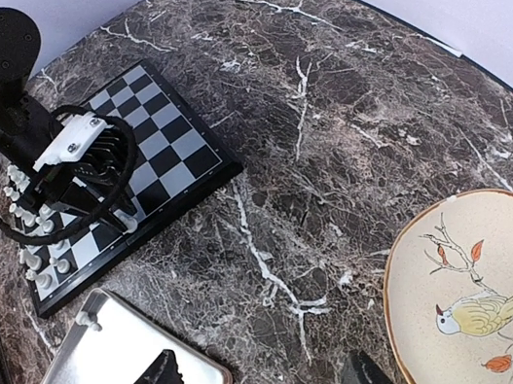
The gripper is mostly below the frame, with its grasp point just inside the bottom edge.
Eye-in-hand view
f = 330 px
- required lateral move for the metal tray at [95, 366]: left
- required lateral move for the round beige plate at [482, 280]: right
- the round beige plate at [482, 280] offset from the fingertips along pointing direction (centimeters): 12
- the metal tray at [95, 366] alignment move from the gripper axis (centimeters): left by 16, down by 18
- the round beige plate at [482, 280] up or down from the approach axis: down
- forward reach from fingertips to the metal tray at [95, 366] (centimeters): 11
